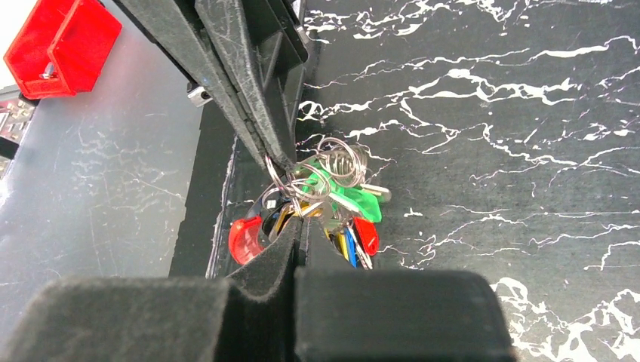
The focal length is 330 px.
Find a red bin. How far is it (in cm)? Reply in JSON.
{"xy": [60, 47], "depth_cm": 49.1}
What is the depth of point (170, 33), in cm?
13.6
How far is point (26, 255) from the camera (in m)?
0.44
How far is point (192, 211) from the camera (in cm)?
37.9
